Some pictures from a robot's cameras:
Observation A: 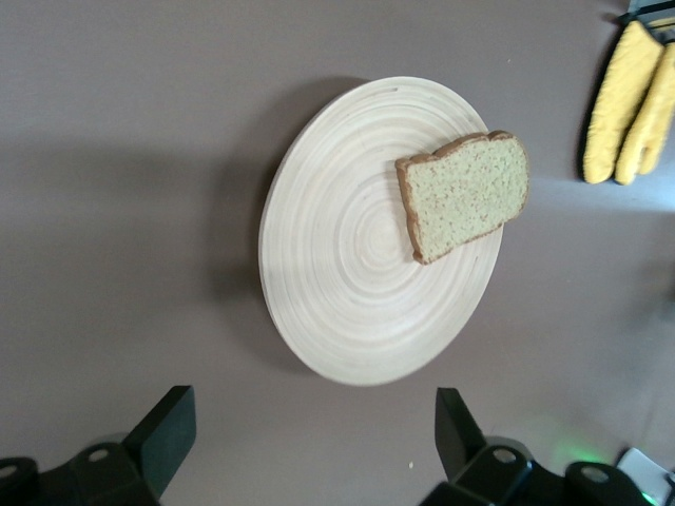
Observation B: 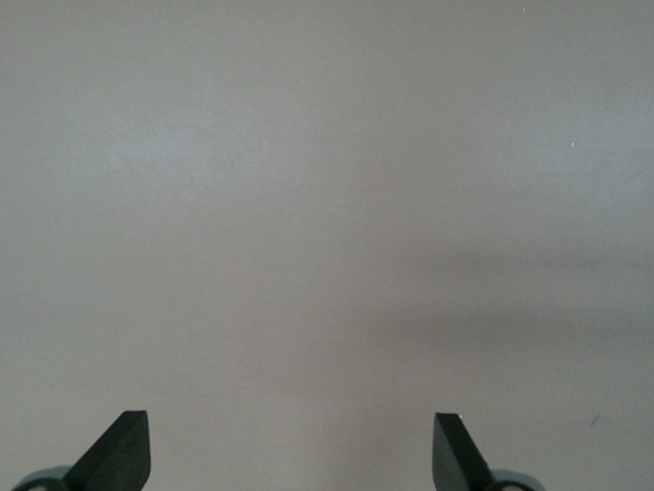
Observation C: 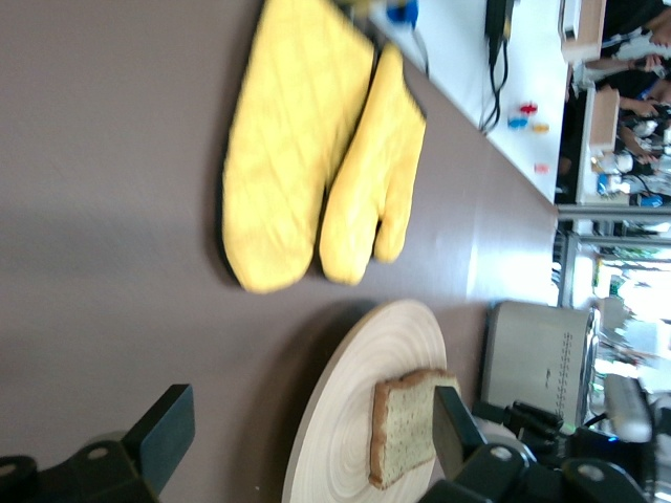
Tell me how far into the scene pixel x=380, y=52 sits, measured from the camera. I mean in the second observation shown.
0.62 meters
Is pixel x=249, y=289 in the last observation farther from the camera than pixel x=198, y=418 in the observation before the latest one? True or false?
false
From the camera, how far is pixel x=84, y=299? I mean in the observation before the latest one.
0.66 meters
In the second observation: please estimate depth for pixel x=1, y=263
0.65 meters
